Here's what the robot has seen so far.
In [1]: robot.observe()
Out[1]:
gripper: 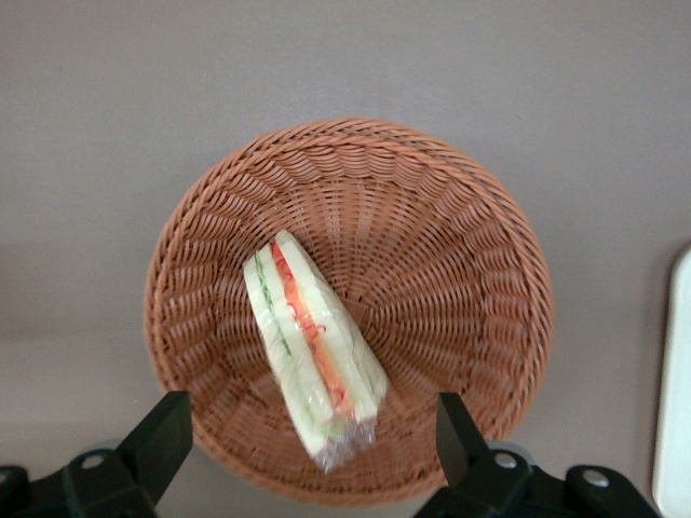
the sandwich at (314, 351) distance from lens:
10.1 inches
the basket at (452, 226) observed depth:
12.8 inches
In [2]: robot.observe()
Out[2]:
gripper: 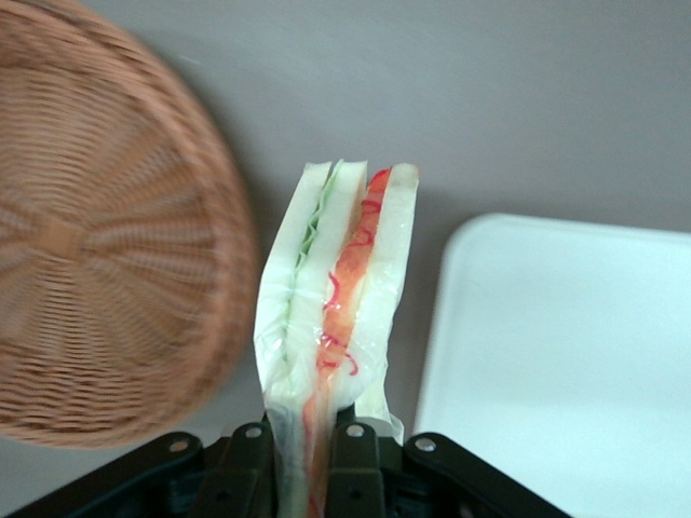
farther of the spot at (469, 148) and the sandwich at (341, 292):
The spot at (469, 148)
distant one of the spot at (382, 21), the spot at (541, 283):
The spot at (541, 283)
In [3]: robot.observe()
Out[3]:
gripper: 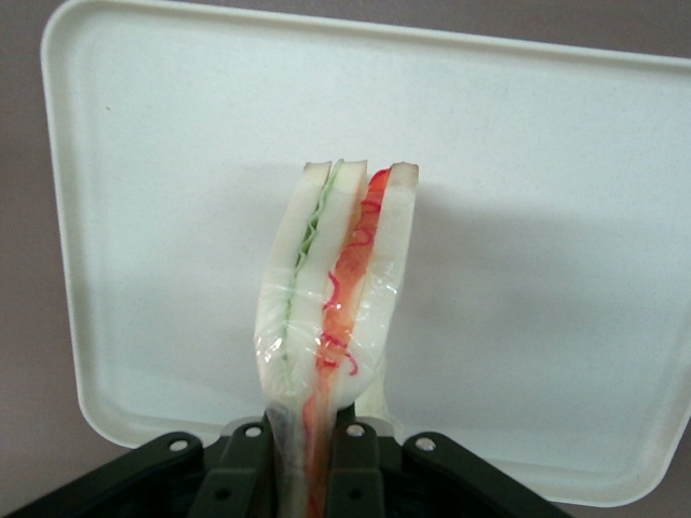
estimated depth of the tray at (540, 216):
9.0 inches
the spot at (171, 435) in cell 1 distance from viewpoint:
5.2 inches
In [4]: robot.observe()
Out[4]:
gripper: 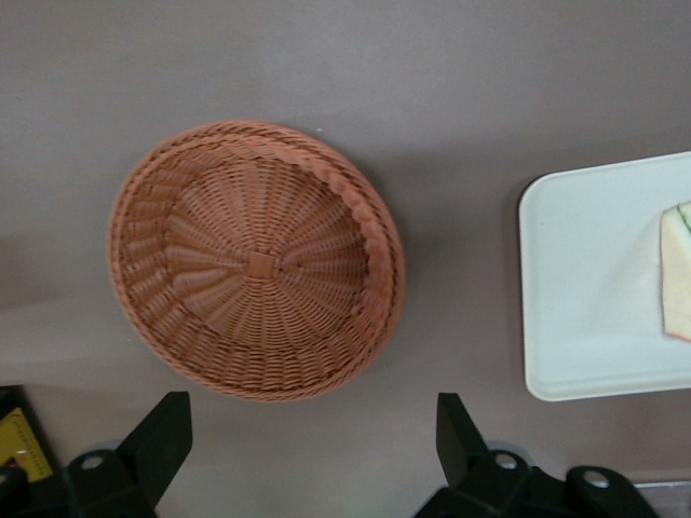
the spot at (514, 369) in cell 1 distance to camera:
12.2 inches
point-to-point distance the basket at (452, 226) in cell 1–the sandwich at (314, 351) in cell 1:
5.8 inches
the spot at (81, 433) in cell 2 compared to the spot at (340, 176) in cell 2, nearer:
The spot at (340, 176) in cell 2
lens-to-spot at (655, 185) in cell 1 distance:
13.0 inches
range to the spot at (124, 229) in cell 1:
13.5 inches
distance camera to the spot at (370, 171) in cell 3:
8.9 inches
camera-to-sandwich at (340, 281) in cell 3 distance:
5.2 inches
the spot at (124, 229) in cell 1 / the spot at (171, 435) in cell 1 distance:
10.3 inches
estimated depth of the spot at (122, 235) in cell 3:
9.7 inches
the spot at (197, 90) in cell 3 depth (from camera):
8.6 inches
